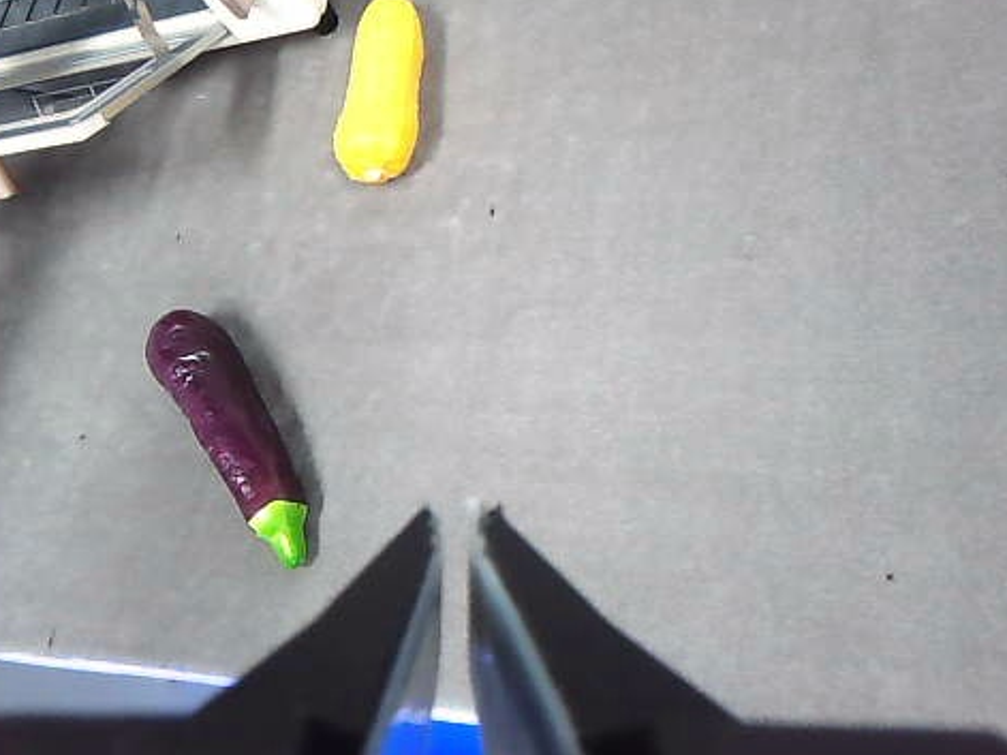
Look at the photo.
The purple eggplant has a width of four centimetres.
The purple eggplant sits fifty-two centimetres from the camera.
